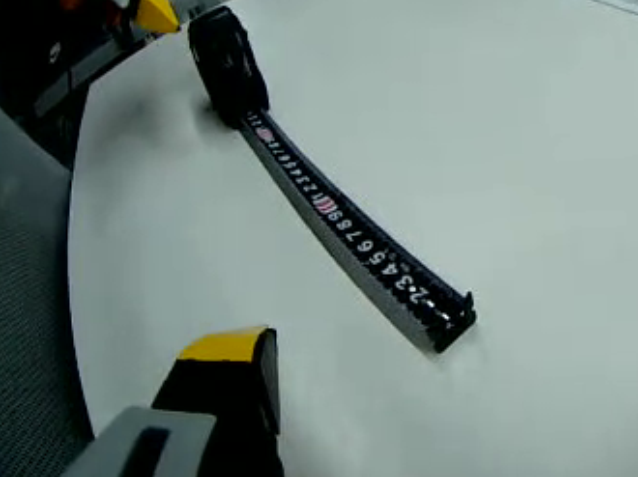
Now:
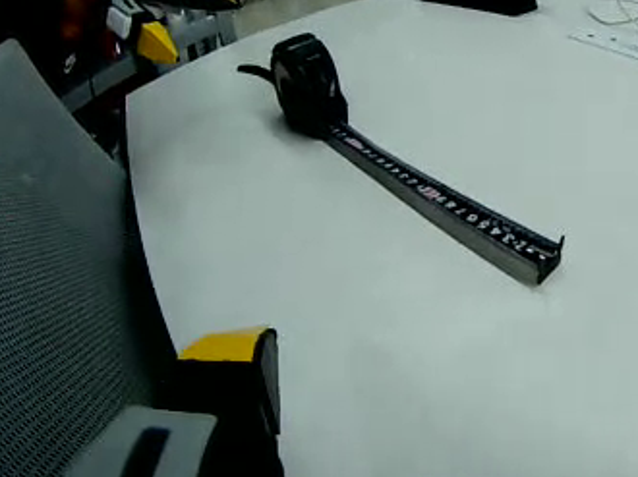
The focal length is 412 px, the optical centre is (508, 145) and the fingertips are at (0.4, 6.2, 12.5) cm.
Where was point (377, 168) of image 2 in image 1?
[279, 169]
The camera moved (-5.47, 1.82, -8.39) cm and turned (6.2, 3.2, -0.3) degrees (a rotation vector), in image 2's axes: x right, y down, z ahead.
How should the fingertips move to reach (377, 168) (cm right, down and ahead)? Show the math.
Same point in image 1: (279, 169)
Lens distortion: too large to triangulate
Depth by eye ≈ 30.4 cm
Right of the camera ≈ -10.0 cm
Down from the camera ≈ 1.8 cm
Offset = (right, down, depth) - fingertips = (-10.0, 1.8, 30.4) - (0.4, 6.2, 12.5) = (-10.4, -4.4, 17.9) cm
Between the fingers? no
